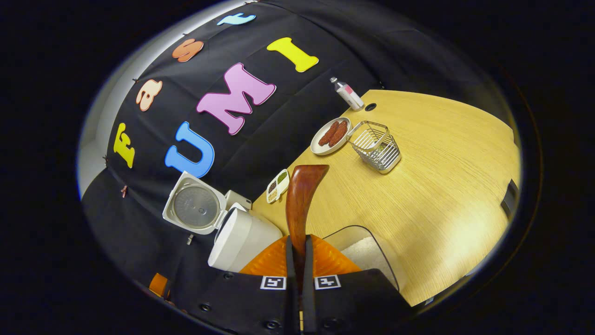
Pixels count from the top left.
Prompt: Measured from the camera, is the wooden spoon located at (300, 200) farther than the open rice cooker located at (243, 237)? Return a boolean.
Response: false

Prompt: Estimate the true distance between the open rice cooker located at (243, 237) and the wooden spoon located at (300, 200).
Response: 28.8 centimeters

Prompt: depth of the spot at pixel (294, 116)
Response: 72.0 centimeters

